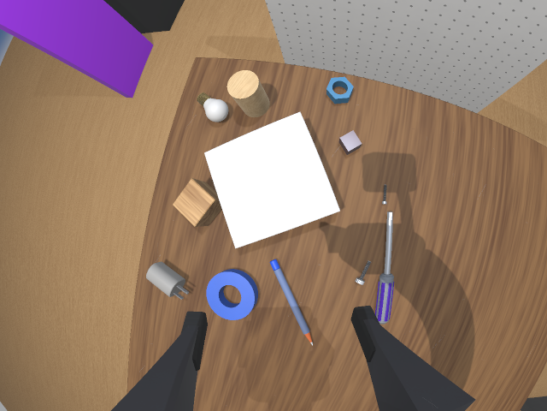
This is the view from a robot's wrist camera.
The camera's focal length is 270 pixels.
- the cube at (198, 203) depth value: 32.5 cm
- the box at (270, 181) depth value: 31.1 cm
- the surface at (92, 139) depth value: 144.9 cm
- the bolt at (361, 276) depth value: 32.0 cm
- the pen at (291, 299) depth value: 33.4 cm
